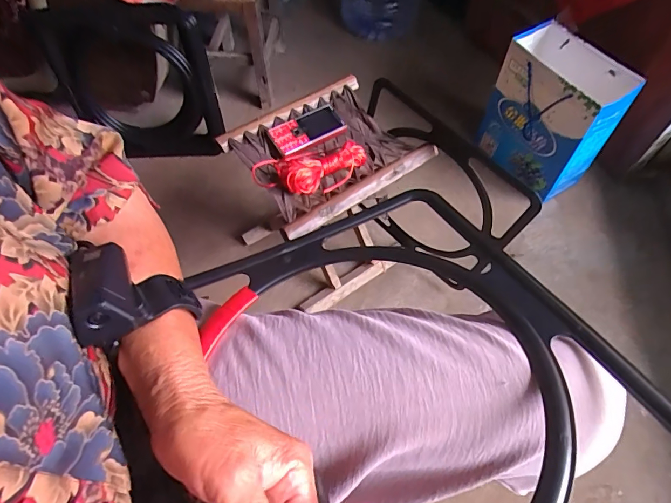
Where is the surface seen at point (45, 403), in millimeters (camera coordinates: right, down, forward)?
(-143, 75, 208)

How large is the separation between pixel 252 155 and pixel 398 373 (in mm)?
489

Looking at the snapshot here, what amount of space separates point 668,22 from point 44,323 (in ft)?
3.52

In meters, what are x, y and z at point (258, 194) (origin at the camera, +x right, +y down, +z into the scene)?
(-0.191, -0.140, 1.037)

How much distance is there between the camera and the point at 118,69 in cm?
100.1

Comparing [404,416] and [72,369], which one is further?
[404,416]

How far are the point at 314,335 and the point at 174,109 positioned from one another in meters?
1.10

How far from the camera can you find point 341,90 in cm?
77.3

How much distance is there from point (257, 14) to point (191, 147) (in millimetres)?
404

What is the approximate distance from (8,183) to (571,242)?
100.1cm

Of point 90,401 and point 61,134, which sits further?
point 61,134

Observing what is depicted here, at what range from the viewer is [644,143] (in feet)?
3.00

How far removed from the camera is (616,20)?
87.4 centimetres

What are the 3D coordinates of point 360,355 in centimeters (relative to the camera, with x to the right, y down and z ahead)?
(1.8, 7.5, 30.3)

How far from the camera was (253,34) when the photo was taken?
1.07 m

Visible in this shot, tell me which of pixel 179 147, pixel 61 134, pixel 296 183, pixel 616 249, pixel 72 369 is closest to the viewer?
pixel 72 369

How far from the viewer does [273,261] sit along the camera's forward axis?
15.24 inches

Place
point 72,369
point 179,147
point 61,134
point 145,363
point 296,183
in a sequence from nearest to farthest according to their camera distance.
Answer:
point 72,369 < point 145,363 < point 61,134 < point 296,183 < point 179,147

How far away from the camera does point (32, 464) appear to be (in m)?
0.20

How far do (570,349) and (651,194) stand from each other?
90.0cm

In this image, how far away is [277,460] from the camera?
243 millimetres

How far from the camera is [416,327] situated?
12.35 inches

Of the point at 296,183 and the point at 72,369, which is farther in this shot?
the point at 296,183
